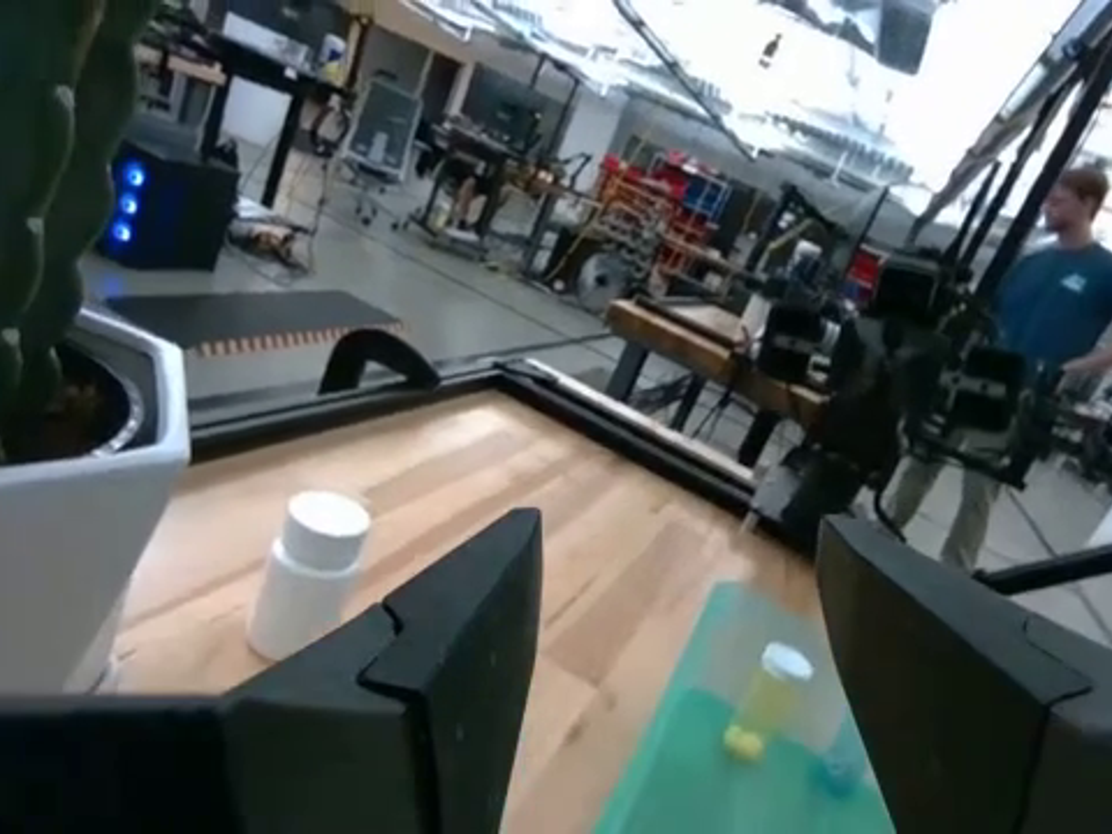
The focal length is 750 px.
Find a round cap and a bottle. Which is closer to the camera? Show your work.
Round cap: pixel (327, 524), depth ≈ 33.0 cm
Bottle: pixel (786, 670), depth ≈ 39.9 cm
Comparison: 33.0 < 39.9
Answer: round cap
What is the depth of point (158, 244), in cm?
332.6
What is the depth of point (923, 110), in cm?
450.8
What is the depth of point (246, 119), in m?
4.317
